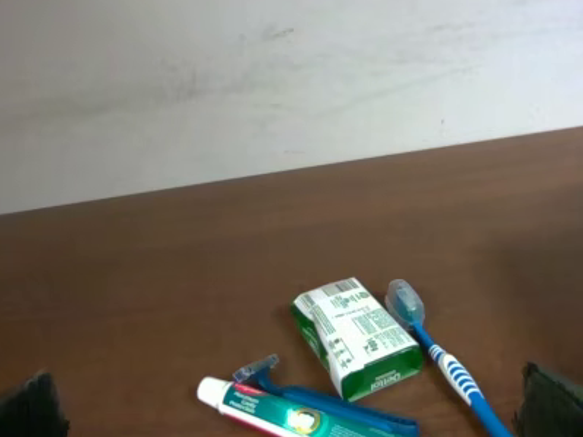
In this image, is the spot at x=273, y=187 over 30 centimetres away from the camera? Yep.
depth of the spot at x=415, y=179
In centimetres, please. Roughly 54.5 centimetres.
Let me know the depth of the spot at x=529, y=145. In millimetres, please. Roughly 568 millimetres.
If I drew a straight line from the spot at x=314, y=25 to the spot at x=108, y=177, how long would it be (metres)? Roughly 0.334 metres.
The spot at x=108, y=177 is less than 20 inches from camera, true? Nope.
